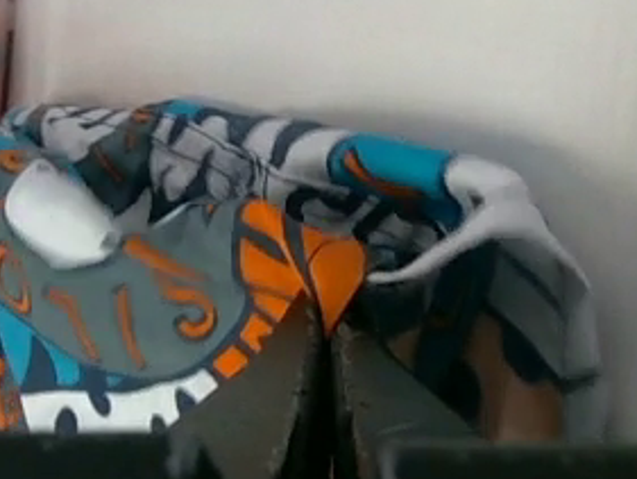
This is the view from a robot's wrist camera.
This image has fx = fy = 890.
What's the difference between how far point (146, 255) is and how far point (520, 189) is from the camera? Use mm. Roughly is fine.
It's 74 mm deeper.
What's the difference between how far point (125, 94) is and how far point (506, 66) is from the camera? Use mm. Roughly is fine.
It's 207 mm deeper.
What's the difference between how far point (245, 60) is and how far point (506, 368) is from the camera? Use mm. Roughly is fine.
It's 113 mm deeper.
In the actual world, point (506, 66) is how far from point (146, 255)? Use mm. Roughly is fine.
roughly 102 mm
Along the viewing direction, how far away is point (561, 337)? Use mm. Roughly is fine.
Around 132 mm.
